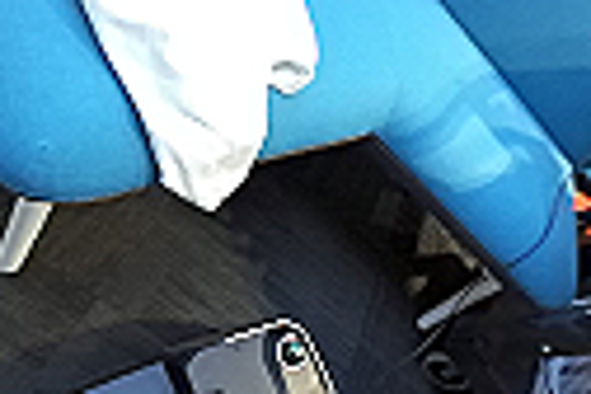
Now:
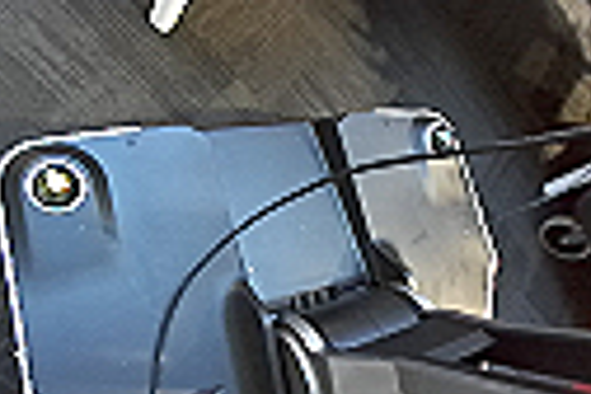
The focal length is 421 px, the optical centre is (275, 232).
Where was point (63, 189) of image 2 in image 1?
out of view
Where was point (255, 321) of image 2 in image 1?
out of view
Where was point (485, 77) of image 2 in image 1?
[345, 234]
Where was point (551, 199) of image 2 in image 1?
[426, 332]
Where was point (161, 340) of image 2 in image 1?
out of view
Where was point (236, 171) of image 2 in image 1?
out of view
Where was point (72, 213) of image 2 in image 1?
out of view
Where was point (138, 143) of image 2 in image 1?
out of view
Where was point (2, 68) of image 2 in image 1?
out of view
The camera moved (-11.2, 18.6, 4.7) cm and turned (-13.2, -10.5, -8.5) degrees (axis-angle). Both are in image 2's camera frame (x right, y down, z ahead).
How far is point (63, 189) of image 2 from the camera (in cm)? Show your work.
In image 1: out of view, so can't triangulate
Depth ≈ 40.8 cm
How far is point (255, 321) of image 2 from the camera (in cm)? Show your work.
In image 1: out of view, so can't triangulate
Depth ≈ 47.0 cm
